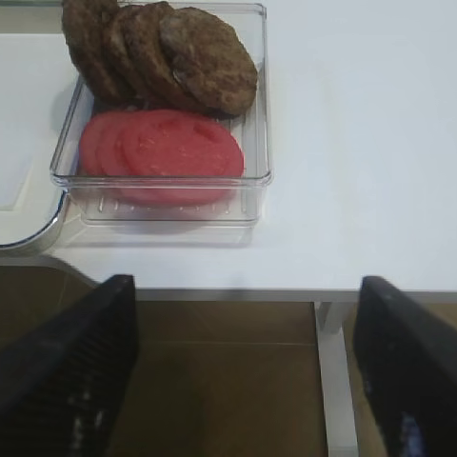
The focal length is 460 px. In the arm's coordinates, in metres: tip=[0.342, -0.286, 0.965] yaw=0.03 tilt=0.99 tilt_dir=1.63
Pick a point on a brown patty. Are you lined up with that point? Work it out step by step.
Brown patty: pixel (211, 64)
Spot straight below the gripper: (256, 426)
Gap right in the image: about -0.031 m
Gap up in the image: about 0.243 m
Image right, in the arm's axes = (cos(yaw), sin(yaw)) = (cos(0.03), sin(0.03)) = (1.000, 0.030)
Image up, in the arm's axes = (-sin(yaw), cos(yaw)) = (-0.030, 1.000)
Move = gap right * image right + gap up * image up = -0.031 * (1.000, 0.030) + 0.243 * (-0.030, 1.000) = (-0.038, 0.242) m
New position = tip + move = (0.342, -0.286) + (-0.038, 0.242) = (0.304, -0.044) m
Distance to move = sqrt((-0.038)^2 + 0.242^2) = 0.245 m
Lined up (within 0.02 m)? 0.245 >= 0.02, so no
